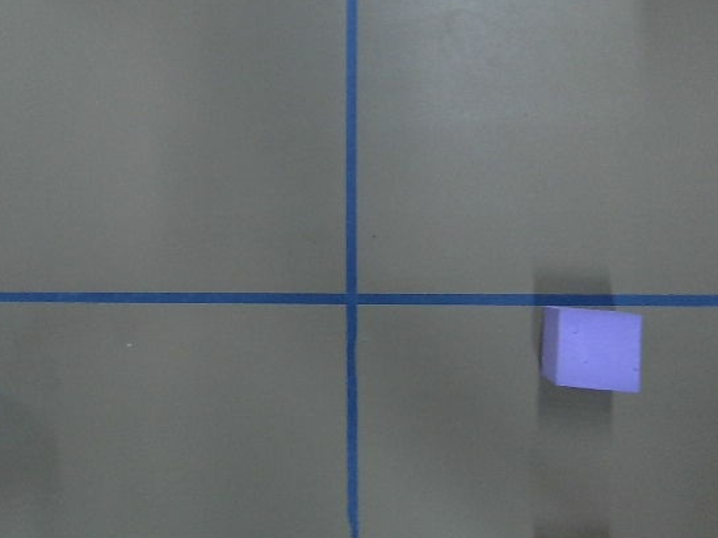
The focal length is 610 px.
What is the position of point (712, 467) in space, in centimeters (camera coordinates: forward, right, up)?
(47.7, 27.1, -15.3)

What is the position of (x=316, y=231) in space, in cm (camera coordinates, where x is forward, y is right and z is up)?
(50.7, -3.5, 3.2)

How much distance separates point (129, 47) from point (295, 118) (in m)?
0.167

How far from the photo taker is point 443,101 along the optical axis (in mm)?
497

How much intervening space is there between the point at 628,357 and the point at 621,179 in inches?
5.58

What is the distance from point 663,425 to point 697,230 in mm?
154

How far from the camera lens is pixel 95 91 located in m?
0.531

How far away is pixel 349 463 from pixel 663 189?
0.332 m

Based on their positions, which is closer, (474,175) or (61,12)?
(474,175)

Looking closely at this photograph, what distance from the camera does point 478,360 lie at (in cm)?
49.3

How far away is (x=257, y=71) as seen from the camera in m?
0.513

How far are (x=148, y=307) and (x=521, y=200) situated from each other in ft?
1.077

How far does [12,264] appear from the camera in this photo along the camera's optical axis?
0.539 m

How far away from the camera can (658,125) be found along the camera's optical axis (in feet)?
1.578

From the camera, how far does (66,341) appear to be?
1.748ft

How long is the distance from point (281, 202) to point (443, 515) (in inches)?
11.32

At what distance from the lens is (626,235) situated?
18.99 inches

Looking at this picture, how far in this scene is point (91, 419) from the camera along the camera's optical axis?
52.9cm

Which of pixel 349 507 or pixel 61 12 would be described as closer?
pixel 349 507

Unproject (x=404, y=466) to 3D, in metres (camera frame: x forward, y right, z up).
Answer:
(0.498, 0.037, -0.161)
